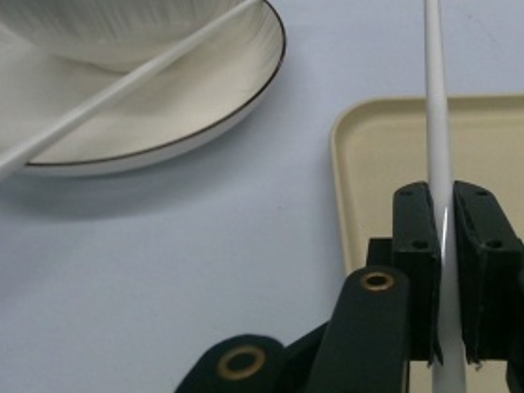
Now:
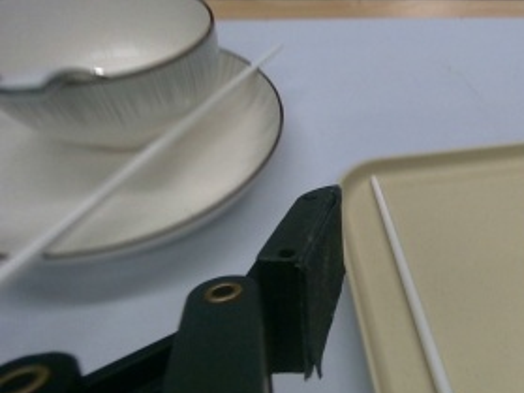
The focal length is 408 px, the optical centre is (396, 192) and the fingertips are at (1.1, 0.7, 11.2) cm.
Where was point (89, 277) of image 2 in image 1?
[78, 193]
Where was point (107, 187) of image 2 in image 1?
[98, 101]
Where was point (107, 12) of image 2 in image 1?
out of view
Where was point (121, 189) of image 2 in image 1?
[114, 108]
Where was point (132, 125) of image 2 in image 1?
[126, 41]
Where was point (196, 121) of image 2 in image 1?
[194, 45]
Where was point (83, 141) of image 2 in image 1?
[79, 58]
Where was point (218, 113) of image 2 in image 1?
[222, 43]
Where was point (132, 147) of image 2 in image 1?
[129, 68]
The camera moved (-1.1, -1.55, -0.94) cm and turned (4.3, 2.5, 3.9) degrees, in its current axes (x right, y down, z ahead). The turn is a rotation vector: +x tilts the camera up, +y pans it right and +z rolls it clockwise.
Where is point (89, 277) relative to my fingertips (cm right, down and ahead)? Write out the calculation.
In image 1: (78, 193)
Lens distortion: small
Without the rotation = (78, 193) rotated by (-4.3, -2.5, -3.9) degrees = (49, 247)
Disparity in x = 49 - 89 = -40 px
Pixels from centre = 49 - 396 = -347 px
Depth = (focal length * move right - pixels from centre * move ahead) / disparity = (408 * (-1.1) - (-347) * (-0.94)) / (-40) = (-448.8 - 326.18) / (-40) = -774.98 / (-40) = 19.4 cm
Right of the camera ≈ -14.8 cm
Down from the camera ≈ 4.1 cm
From the fingertips = (right, down, depth) - fingertips = (-14.8, 4.1, 19.4) - (1.1, 0.7, 11.2) = (-15.9, 3.4, 8.2) cm
Between the fingers? no
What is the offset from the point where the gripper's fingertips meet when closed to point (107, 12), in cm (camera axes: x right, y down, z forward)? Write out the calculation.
In image 1: out of view, so can't triangulate
Depth ≈ 24.5 cm
Right of the camera ≈ -17.5 cm
Down from the camera ≈ -11.0 cm
From the fingertips = (right, down, depth) - fingertips = (-17.5, -11.0, 24.5) - (1.1, 0.7, 11.2) = (-18.6, -11.7, 13.3) cm
Between the fingers? no
